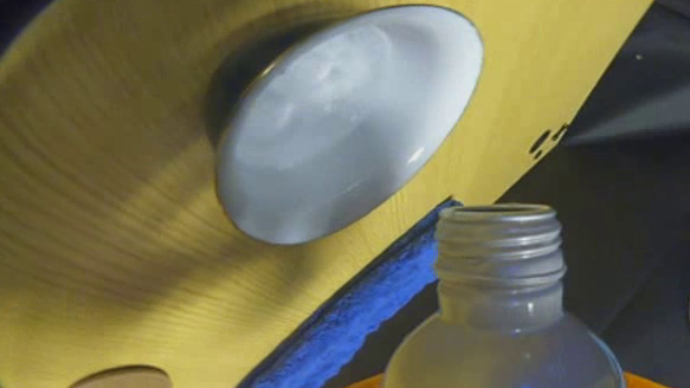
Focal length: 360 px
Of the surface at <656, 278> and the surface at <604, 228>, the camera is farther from the surface at <604, 228>.
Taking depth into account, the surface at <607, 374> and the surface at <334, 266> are twenty centimetres apart.
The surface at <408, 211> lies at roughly twenty-eight centimetres from the camera.
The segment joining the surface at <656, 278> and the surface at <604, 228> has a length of eleven centimetres.
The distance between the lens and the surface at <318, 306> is twenty-seven centimetres.
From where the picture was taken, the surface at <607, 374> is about six centimetres away.
